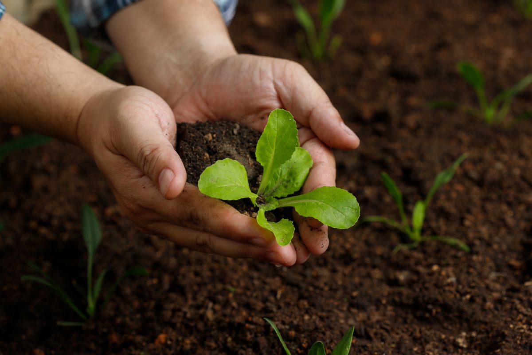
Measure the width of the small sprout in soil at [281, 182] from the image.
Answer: 9.2 cm
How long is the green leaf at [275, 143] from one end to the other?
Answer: 5.4 cm
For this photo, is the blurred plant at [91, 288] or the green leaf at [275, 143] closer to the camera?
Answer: The green leaf
